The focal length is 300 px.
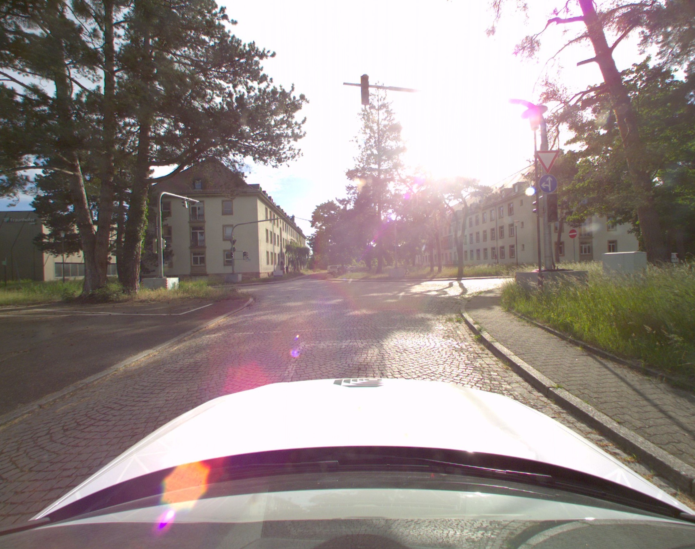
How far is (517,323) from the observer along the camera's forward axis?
685 cm

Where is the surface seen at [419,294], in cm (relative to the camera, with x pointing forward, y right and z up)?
(1481, 359, -99)

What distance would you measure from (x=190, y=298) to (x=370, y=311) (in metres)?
9.31

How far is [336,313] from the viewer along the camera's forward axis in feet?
31.0

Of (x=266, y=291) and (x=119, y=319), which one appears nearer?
(x=119, y=319)

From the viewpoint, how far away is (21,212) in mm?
40393

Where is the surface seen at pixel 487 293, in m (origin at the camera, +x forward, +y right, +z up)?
(14.40, 6.85, -0.89)

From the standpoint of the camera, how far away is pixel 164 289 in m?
17.3

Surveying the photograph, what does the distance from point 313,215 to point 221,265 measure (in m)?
17.1

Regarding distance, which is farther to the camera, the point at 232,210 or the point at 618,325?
the point at 232,210

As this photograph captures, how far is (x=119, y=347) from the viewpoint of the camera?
20.4 ft

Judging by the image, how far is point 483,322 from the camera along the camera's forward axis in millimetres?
7249

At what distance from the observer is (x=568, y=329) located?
5532 millimetres

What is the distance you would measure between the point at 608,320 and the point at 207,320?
9727 mm

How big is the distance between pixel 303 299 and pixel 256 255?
2967 centimetres

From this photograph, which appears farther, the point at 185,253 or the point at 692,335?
the point at 185,253

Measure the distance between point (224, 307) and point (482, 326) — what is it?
9.46 meters

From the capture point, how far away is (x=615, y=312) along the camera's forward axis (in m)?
5.01

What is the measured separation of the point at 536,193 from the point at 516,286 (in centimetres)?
334

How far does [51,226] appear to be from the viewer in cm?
3620

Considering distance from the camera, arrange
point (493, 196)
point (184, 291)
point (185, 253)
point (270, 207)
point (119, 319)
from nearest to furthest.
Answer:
point (119, 319), point (184, 291), point (493, 196), point (185, 253), point (270, 207)

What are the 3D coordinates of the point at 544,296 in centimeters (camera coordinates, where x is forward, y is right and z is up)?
(735, 492, -53)

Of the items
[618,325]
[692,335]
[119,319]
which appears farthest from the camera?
[119,319]
